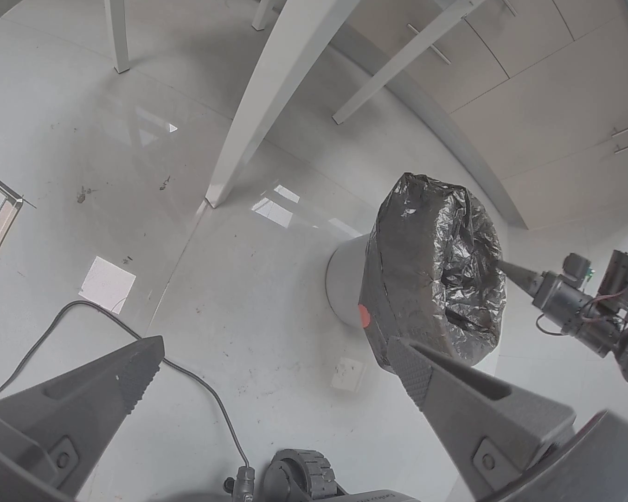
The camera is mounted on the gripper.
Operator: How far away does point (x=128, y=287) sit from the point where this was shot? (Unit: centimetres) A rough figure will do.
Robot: Roughly 29 cm.
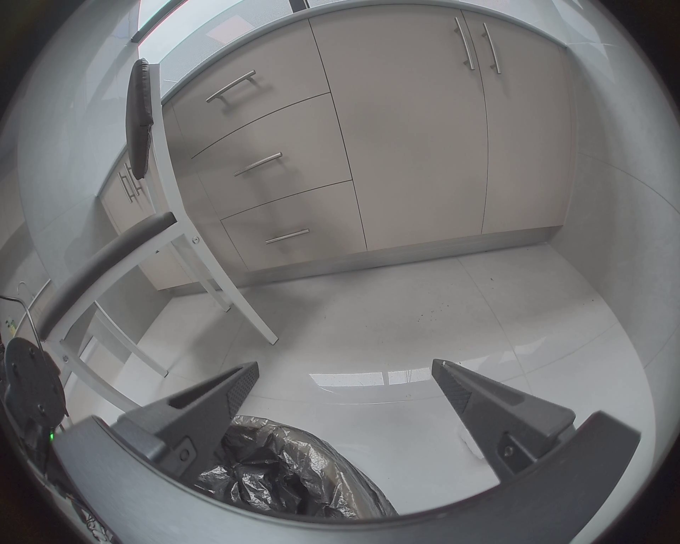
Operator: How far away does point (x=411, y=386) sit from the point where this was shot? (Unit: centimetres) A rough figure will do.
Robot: Roughly 33 cm.
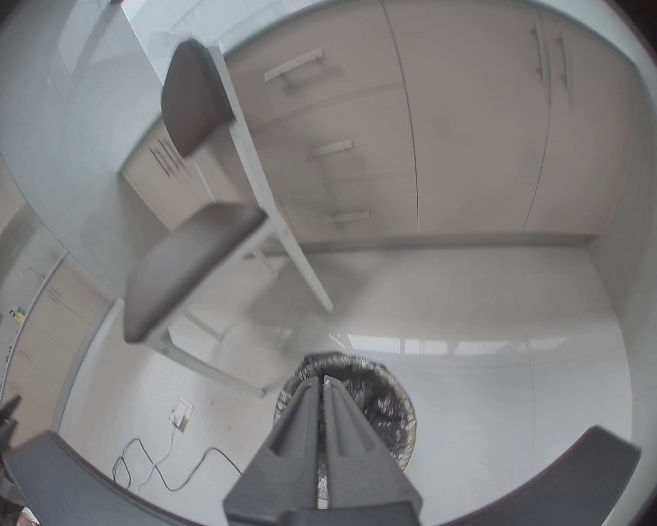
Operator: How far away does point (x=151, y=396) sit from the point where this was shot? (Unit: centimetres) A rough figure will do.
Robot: Roughly 59 cm.
